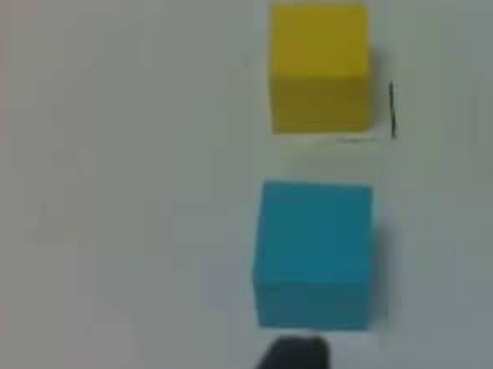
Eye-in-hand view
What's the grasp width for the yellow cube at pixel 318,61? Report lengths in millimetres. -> Around 41 mm across.
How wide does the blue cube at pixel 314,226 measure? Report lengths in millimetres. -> Looks like 41 mm.
